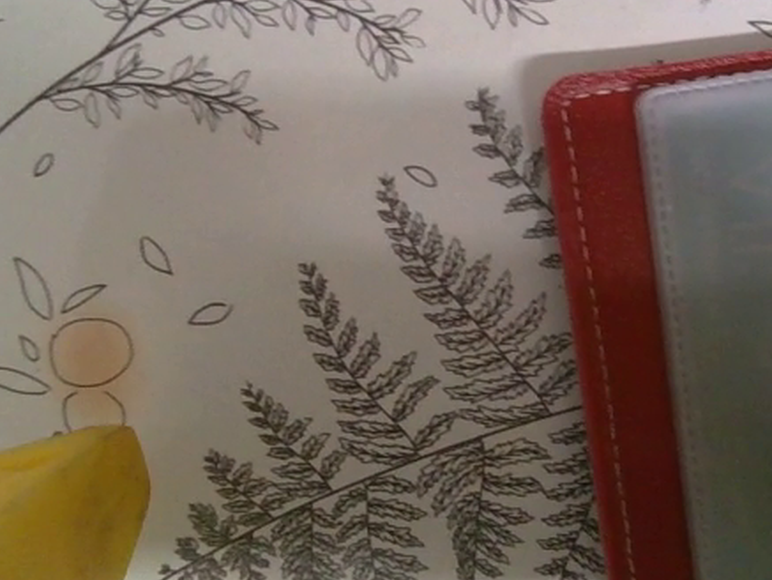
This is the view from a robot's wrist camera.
Looking down the gripper's axis, the fingertips are behind the red wallet by 26 mm.
For alignment with the card holder seen at (649, 407), the direction of travel is right.
Relative to the camera, the card holder seen at (649, 407) sits at a depth of 101 mm.
The alignment correction needed for the red wallet in the gripper's own frame is 15 mm right and 41 mm up.
